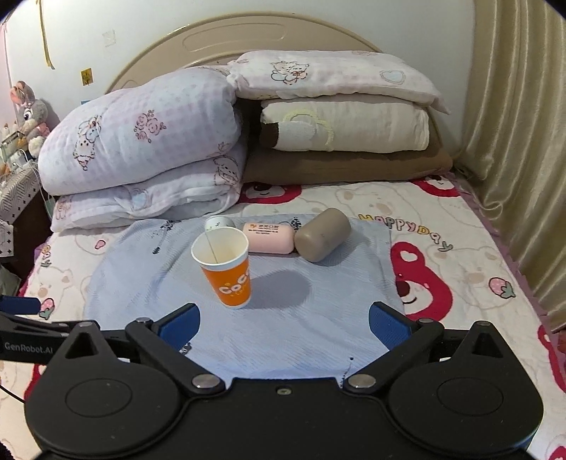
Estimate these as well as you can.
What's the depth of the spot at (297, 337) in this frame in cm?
About 43 centimeters.

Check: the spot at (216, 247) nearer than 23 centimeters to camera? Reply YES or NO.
NO.

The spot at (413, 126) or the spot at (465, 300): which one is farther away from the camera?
The spot at (413, 126).

